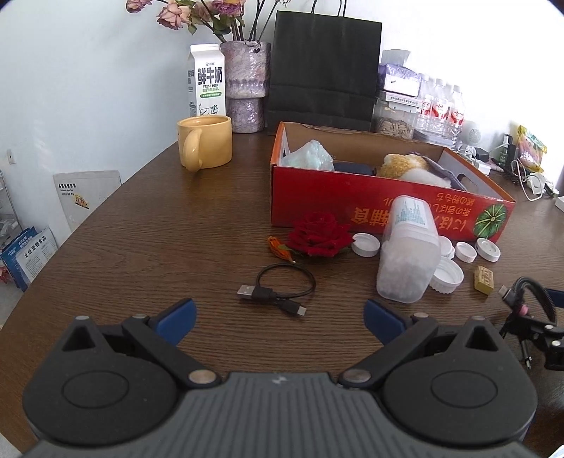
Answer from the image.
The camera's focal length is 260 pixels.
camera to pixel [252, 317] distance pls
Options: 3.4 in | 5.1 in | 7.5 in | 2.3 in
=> 7.5 in
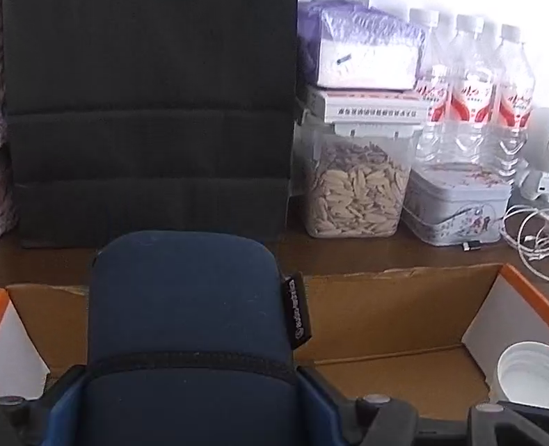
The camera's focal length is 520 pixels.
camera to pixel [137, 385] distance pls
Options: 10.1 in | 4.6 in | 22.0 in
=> 4.6 in
